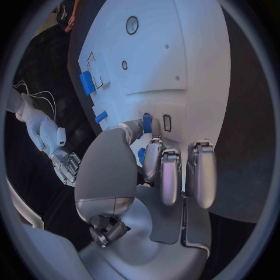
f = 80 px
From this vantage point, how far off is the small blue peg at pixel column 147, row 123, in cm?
13.6 cm
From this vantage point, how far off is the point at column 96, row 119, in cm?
19.8 cm
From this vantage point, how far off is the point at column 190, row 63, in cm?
6.2 cm
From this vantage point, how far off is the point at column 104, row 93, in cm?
19.3 cm
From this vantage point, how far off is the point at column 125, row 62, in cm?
10.2 cm
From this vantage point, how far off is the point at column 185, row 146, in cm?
12.8 cm
